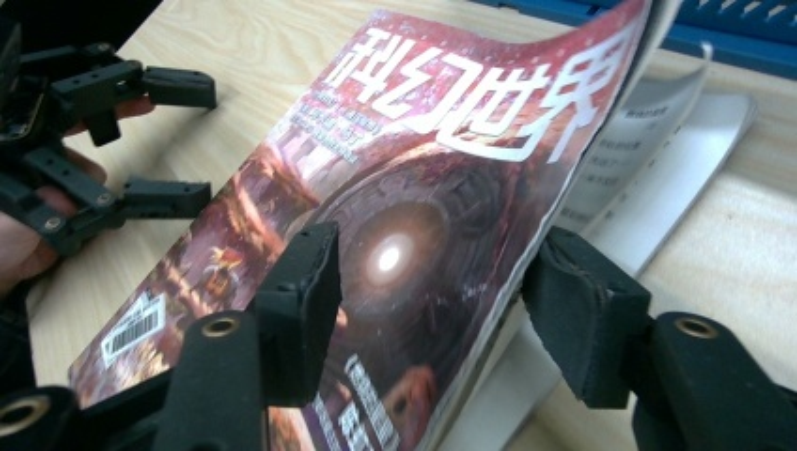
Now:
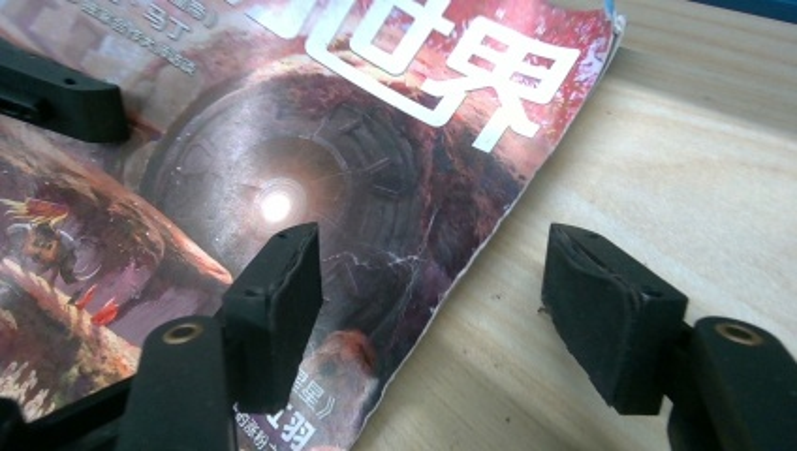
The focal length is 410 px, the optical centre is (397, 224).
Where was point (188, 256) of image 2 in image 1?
hidden
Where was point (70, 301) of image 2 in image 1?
hidden
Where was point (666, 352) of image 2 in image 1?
on the gripper
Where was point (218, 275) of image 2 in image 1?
hidden
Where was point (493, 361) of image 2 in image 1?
out of view
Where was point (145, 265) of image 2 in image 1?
hidden
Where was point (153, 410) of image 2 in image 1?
on the gripper
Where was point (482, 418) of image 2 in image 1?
out of view
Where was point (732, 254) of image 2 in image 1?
out of view
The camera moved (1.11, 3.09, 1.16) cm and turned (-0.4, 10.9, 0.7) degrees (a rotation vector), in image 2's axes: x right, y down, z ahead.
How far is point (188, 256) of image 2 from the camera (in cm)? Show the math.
In image 1: hidden, so can't triangulate
Depth by eye ≈ 12.7 cm
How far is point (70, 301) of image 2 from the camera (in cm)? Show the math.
In image 1: hidden, so can't triangulate
Depth by eye ≈ 13.1 cm
